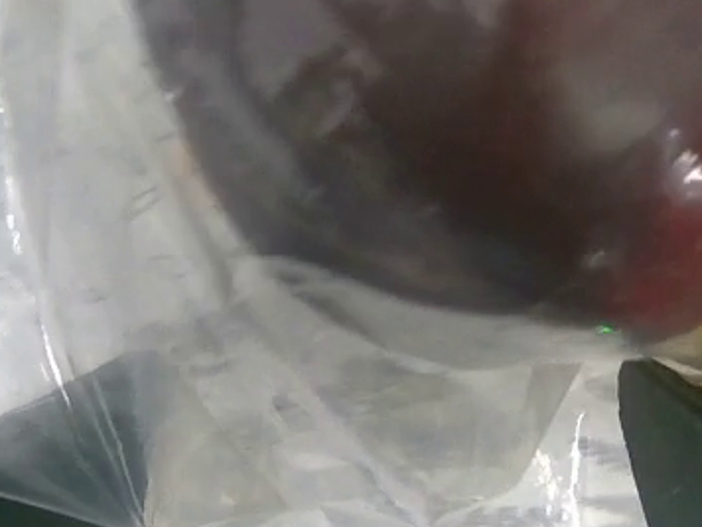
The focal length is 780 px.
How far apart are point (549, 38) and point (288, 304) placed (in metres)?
0.070

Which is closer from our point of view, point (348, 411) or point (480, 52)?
point (480, 52)

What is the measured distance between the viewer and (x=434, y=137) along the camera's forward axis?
136mm

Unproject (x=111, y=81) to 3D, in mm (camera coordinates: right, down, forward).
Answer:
(-40, -30, 133)

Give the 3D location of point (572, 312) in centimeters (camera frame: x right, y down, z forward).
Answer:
(4.5, 1.0, 15.3)

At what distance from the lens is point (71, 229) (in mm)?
148

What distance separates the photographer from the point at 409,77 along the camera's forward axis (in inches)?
5.15

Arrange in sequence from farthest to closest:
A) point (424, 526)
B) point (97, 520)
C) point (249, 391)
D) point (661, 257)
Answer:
1. point (424, 526)
2. point (249, 391)
3. point (661, 257)
4. point (97, 520)

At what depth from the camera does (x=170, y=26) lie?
0.128 metres

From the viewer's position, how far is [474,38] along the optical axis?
12.7cm

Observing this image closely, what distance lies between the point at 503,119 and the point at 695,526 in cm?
7.2

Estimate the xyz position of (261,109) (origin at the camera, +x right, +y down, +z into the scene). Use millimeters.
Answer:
(-15, -26, 135)

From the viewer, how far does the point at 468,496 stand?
185mm

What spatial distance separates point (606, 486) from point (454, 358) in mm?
57

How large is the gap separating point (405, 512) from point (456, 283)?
0.069m

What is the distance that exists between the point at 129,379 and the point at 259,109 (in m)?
0.051

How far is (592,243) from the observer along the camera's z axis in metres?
0.144

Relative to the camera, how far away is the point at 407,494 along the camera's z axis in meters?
0.185

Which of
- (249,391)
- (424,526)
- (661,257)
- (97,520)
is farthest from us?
(424,526)

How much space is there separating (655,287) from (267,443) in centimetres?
9.1

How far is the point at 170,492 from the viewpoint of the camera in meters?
0.186

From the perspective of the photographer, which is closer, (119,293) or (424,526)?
(119,293)
